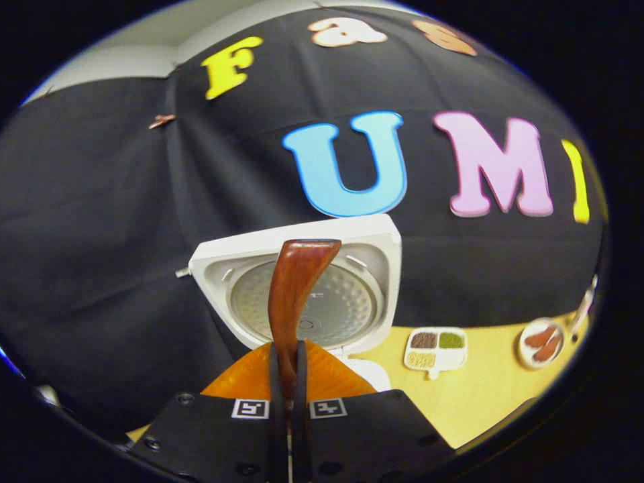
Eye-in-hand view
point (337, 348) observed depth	10 inches
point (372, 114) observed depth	17 inches
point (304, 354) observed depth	4 inches
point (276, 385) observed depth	3 inches
